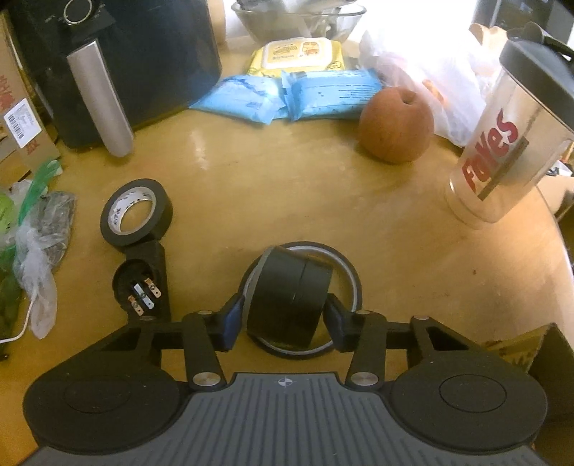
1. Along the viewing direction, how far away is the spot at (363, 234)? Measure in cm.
21.6 cm
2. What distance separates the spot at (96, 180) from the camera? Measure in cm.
25.4 cm
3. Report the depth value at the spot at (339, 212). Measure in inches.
8.9 in
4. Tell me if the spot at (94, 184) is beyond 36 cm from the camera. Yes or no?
No
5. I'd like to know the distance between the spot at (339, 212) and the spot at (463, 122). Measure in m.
0.199 m
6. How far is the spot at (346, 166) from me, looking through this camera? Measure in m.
0.251 m
